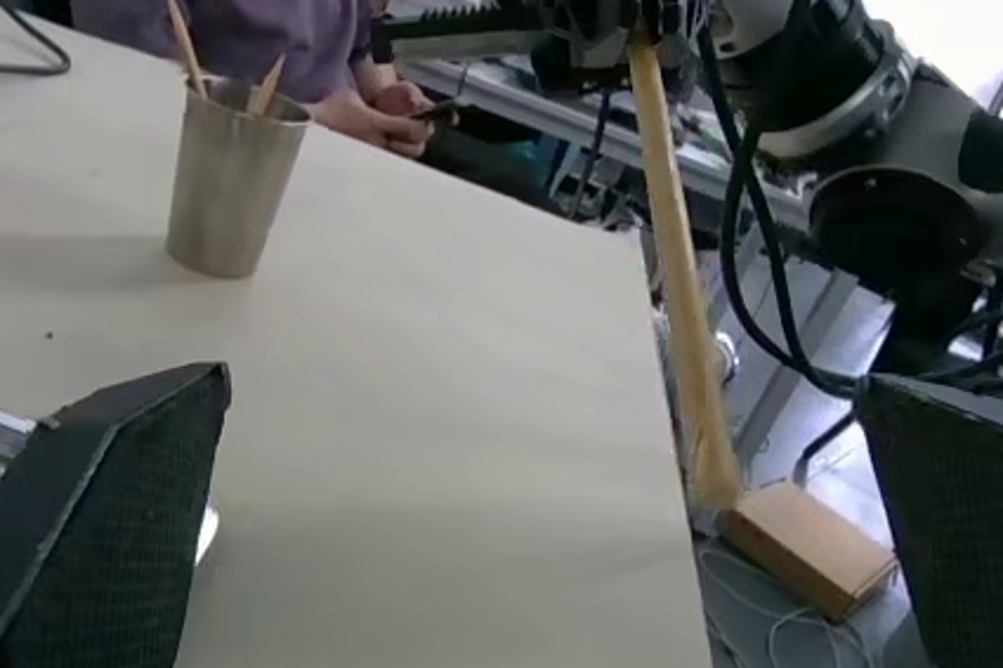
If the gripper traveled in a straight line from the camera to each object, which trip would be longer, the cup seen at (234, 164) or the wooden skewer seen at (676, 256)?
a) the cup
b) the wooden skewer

a

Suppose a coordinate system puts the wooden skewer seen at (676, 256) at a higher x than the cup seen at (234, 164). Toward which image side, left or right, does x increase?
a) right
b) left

a

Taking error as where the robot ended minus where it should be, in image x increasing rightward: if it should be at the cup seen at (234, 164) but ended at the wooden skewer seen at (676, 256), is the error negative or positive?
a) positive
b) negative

a

